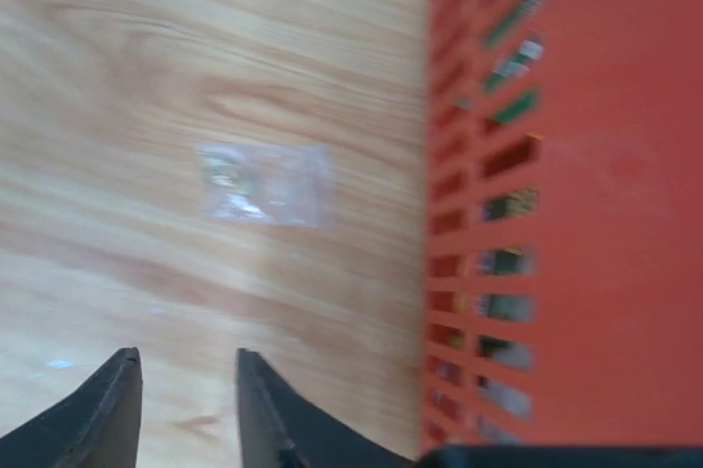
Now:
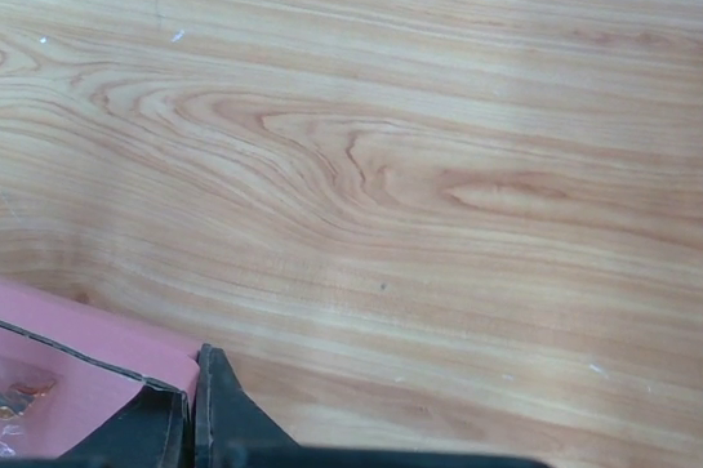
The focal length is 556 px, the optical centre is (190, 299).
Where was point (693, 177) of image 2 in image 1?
[409, 104]
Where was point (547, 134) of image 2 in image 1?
[302, 52]
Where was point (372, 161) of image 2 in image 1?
[149, 63]
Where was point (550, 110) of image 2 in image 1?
[309, 29]
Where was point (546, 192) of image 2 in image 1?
[290, 106]
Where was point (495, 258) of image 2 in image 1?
[239, 160]
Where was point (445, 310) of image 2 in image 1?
[192, 200]
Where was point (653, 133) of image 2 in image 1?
[388, 61]
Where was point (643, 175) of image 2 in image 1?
[371, 99]
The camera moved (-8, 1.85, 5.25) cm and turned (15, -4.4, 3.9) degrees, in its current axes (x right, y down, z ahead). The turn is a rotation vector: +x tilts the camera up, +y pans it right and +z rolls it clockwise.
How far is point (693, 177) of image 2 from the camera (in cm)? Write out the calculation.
Same point in image 1: (409, 104)
Lens distortion: small
Without the rotation = (409, 104) rotated by (-15, 4.4, -3.9) degrees = (437, 238)
Disparity in x = 437 − 693 = -256 px
Pixels from centre = 437 − 190 = 247 px
Depth = (focal length × move right − pixels from centre × move ahead) ÷ disparity = (556 × (-8) − 247 × 5.25) ÷ (-256) = (-4448 − 1296.75) ÷ (-256) = -5744.75 ÷ (-256) = 22.4 cm
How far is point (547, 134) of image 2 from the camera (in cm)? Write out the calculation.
Same point in image 1: (302, 52)
Lens distortion: small
Without the rotation = (302, 52) rotated by (-15, 4.4, -3.9) degrees = (325, 201)
Disparity in x = 325 − 547 = -222 px
Pixels from centre = 325 − 190 = 135 px
Depth = (focal length × move right − pixels from centre × move ahead) ÷ disparity = (556 × (-8) − 135 × 5.25) ÷ (-222) = (-4448 − 708.75) ÷ (-222) = -5156.75 ÷ (-222) = 23.2 cm
